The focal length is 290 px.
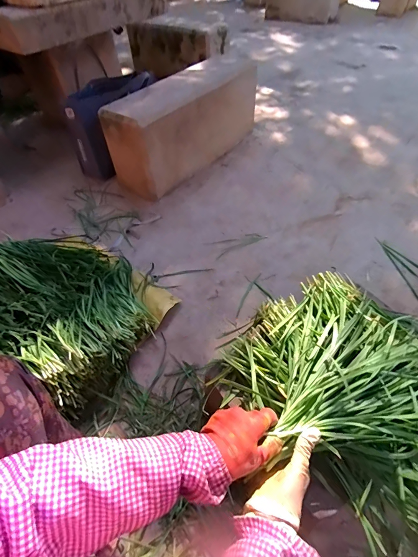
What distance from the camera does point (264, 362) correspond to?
1.750ft

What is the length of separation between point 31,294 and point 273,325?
0.604 meters

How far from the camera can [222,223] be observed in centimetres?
111.2

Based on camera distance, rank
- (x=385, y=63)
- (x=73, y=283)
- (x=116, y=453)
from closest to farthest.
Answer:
(x=116, y=453)
(x=73, y=283)
(x=385, y=63)

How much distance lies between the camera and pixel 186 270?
992 millimetres

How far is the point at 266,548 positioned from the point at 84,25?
161.7 centimetres

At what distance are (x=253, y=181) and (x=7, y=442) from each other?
117.8 centimetres

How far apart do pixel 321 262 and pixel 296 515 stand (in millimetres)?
781

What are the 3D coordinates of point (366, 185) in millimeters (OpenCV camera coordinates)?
(659, -391, 1221)

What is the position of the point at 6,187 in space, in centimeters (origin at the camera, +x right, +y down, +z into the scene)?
(-84.2, -38.0, 121.1)

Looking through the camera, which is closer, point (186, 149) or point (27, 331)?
point (27, 331)

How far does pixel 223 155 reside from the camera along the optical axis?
1.378 meters

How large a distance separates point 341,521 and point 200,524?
0.918 feet

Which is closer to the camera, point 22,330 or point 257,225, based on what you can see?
point 22,330

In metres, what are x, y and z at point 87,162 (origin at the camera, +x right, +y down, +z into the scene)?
(-0.538, -0.513, 1.289)

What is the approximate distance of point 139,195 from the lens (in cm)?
120.0

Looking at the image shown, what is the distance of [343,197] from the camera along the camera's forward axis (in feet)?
3.865

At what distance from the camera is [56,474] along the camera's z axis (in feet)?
0.970

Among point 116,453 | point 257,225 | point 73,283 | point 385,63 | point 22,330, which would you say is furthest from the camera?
point 385,63

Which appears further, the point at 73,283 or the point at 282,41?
the point at 282,41

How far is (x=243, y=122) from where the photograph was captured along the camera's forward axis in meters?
1.394

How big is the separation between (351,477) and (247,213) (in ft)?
2.908

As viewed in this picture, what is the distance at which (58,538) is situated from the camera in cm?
28.9
